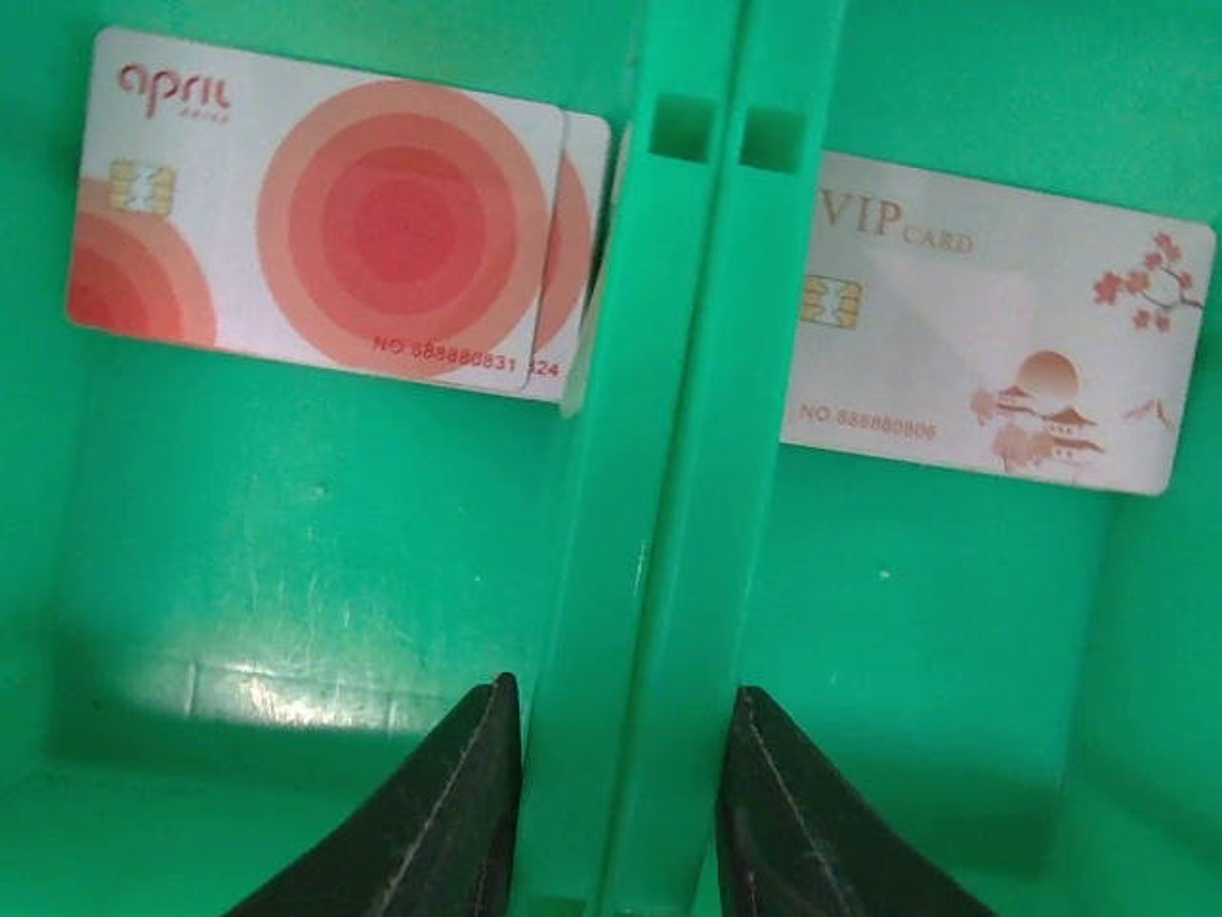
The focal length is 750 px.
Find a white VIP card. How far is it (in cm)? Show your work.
Location: (995, 329)
Endpoints: (975, 468), (1021, 191)
Apparent size = sqrt((1021 - 975)^2 + (468 - 191)^2) = 281 px
Physical size ≈ 5.2 cm
Distance = focal length * physical size / apparent size = 750 * 5.2 / 281 = 13.9 cm
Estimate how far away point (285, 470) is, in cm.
14.9
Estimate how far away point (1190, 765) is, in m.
0.135
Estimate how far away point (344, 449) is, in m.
0.149
